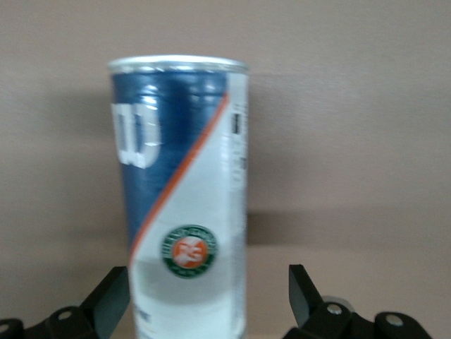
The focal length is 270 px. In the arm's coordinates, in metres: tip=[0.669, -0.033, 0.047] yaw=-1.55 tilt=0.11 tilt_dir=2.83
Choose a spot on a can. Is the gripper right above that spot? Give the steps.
Can: at (179, 105)
Going straight down, the gripper lands at: (209, 270)
Error right in the image: about -0.007 m
Error up in the image: about 0.096 m
Image right, in the arm's axes = (cos(yaw), sin(yaw)) = (cos(-1.55), sin(-1.55)) = (0.021, -1.000)
Image up, in the arm's axes = (-sin(yaw), cos(yaw)) = (1.000, 0.021)
Move = error right * image right + error up * image up = -0.007 * (0.021, -1.000) + 0.096 * (1.000, 0.021) = (0.096, 0.009) m
Target = tip + move = (0.669, -0.033) + (0.096, 0.009) = (0.765, -0.024) m
Distance to move = sqrt(0.096^2 + 0.009^2) = 0.096 m
Lined up (within 0.02 m)? 0.096 >= 0.02, so no
